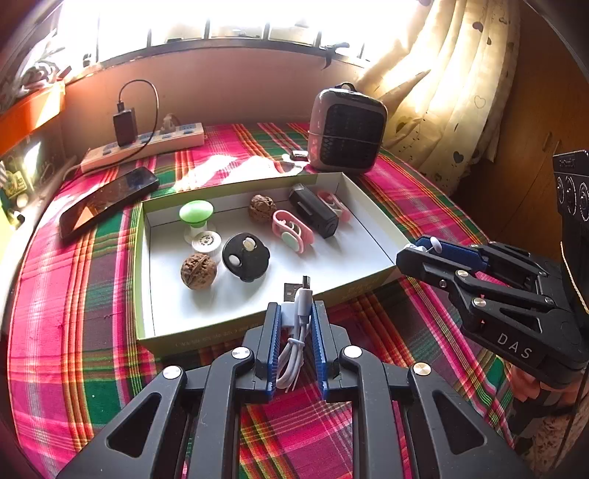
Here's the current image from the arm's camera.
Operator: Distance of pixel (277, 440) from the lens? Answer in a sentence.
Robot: Its depth is about 0.110 m.
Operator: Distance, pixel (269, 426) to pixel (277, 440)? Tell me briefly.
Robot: About 0.011 m, straight-line.
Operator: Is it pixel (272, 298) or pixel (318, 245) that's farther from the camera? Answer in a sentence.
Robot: Pixel (318, 245) is further.
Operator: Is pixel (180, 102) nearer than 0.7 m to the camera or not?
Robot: Yes.
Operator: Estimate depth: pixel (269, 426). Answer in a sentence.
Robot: I'd say 0.116 m.
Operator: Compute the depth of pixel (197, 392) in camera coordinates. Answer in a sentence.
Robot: Pixel (197, 392) sits about 0.062 m away.
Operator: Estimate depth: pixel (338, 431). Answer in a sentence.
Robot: It's about 0.117 m away.
